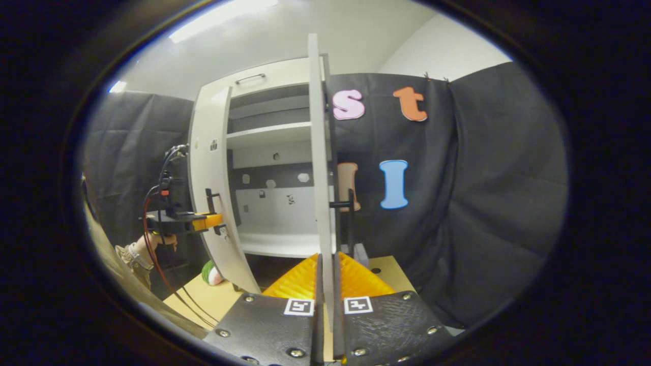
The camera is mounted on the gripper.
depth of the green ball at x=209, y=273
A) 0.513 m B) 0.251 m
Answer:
A) 0.513 m
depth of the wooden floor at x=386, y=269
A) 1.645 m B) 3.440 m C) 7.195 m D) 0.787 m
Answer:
D) 0.787 m
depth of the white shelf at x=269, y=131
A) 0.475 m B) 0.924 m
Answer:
A) 0.475 m
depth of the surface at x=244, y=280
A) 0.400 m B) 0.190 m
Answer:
A) 0.400 m
